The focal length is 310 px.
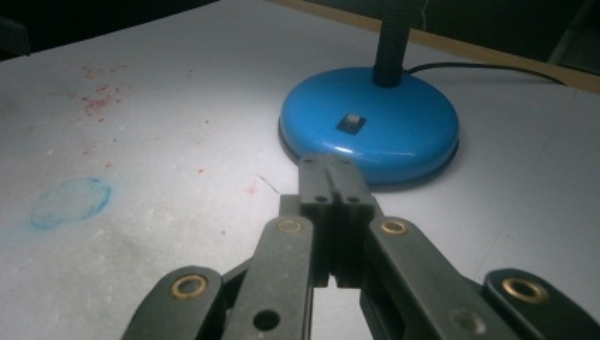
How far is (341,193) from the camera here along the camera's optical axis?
83 mm

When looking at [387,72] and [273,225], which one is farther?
[387,72]

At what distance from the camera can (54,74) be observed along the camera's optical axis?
340 mm

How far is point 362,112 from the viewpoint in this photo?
0.755ft

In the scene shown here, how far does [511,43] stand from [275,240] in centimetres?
164.9

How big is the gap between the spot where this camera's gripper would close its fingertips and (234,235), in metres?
0.09

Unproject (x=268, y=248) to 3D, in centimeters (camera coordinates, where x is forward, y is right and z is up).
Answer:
(6.6, -0.7, -1.7)

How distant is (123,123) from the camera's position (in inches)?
10.62

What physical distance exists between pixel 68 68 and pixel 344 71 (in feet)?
1.03

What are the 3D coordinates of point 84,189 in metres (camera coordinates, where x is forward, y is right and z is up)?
(0.213, -0.150, -0.013)

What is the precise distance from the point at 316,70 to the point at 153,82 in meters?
0.17

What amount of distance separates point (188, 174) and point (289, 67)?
18.4cm

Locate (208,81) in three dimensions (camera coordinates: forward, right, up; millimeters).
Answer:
(323, -95, 94)

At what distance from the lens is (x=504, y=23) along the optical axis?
1.29 meters

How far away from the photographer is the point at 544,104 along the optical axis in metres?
0.28

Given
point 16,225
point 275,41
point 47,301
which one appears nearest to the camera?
point 47,301

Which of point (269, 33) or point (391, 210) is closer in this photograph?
point (391, 210)

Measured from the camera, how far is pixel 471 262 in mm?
167

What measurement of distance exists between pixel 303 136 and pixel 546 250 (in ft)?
0.52

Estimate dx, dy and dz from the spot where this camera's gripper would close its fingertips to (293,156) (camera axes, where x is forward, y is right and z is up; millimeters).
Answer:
(120, -13, 19)

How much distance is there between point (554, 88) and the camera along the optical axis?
0.981 feet

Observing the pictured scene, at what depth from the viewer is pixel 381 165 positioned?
19.7 centimetres

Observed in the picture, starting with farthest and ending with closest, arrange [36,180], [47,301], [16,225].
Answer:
[36,180]
[16,225]
[47,301]

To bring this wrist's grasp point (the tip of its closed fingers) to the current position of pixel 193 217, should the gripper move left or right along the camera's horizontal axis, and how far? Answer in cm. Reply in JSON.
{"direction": "left", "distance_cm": 7.6}

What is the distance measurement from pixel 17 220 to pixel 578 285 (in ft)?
1.07

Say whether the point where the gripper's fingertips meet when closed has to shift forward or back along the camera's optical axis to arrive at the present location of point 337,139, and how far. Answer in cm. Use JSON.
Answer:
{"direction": "forward", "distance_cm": 9.6}

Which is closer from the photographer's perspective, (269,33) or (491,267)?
(491,267)
